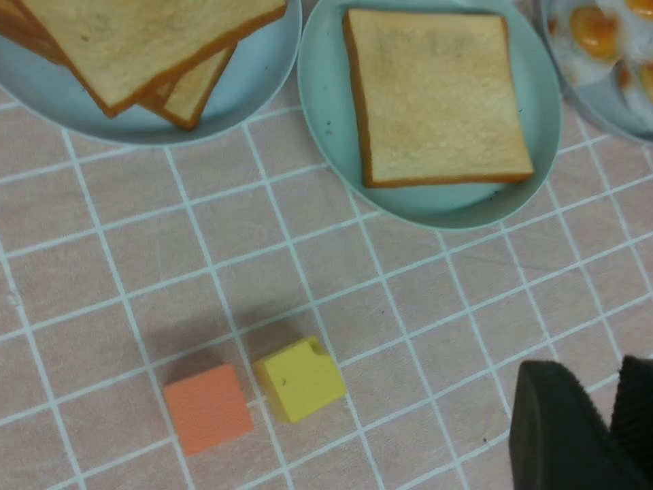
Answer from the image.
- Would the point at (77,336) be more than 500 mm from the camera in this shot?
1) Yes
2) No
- 2) No
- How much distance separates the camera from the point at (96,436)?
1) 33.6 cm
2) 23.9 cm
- 1) 33.6 cm
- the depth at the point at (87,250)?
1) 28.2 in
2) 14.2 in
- 2) 14.2 in
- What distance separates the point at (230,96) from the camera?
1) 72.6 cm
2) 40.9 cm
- 2) 40.9 cm
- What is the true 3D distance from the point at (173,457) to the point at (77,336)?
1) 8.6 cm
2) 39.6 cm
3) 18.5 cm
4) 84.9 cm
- 1) 8.6 cm
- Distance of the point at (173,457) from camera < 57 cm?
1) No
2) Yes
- 2) Yes
